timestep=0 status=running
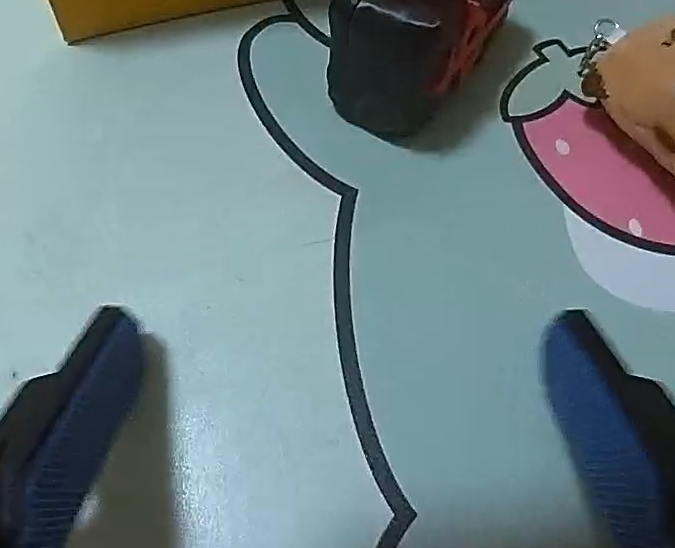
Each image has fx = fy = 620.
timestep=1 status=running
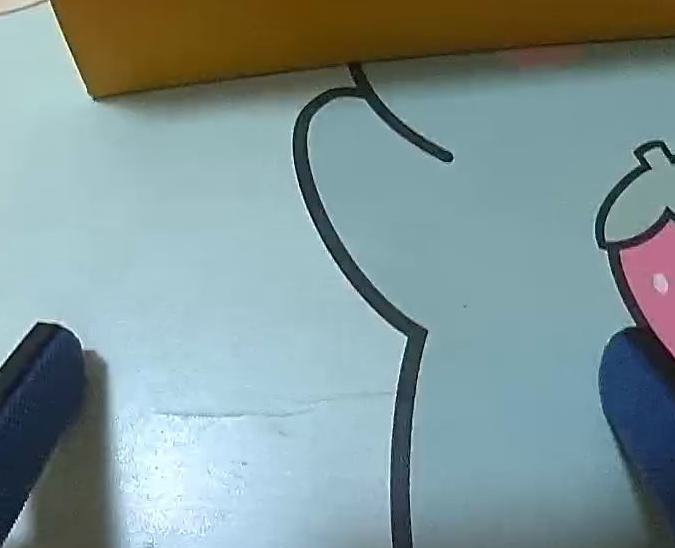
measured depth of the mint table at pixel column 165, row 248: 13.0 cm
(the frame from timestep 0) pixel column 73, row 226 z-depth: 13.8 cm
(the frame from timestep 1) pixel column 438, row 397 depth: 11.5 cm
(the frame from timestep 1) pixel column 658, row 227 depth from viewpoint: 13.1 cm
